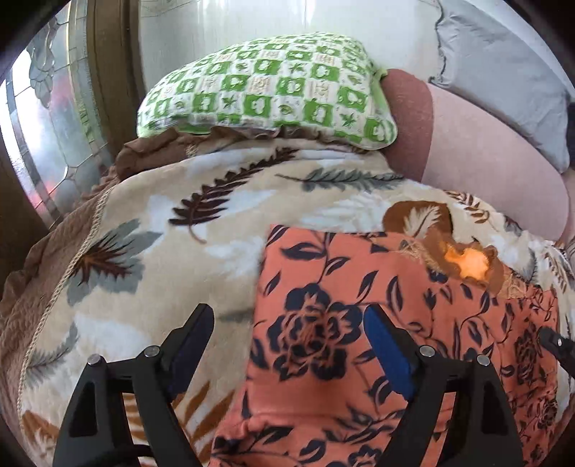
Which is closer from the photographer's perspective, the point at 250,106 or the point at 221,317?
the point at 221,317

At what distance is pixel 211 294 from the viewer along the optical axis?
0.187 meters

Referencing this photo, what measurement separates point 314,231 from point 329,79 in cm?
26.0

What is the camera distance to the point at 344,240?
0.195 metres

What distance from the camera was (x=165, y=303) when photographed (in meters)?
0.178

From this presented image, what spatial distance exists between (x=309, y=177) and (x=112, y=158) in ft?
2.577

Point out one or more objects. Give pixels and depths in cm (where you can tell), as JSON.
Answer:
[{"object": "grey pillow", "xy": [503, 83]}, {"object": "pink bolster", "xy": [467, 151]}, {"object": "green-and-white patterned pillow", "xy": [266, 90], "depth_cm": 28.6}, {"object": "beige leaf-print blanket", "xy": [162, 223], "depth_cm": 24.8}]

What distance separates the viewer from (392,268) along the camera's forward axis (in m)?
0.175

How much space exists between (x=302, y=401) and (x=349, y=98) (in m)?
0.368

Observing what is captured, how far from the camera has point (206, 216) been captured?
0.255 meters

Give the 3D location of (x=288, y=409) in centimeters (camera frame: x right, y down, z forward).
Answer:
(0.1, 9.6, 10.5)

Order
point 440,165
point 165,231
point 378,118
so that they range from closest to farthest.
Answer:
1. point 165,231
2. point 378,118
3. point 440,165

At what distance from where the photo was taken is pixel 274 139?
31.0 cm

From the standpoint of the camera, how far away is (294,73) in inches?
10.79

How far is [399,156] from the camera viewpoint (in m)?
0.381

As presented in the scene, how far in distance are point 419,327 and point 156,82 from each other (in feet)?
3.532

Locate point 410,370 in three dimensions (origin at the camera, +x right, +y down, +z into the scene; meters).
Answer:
(0.045, 0.045, 0.061)

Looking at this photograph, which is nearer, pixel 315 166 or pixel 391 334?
pixel 391 334
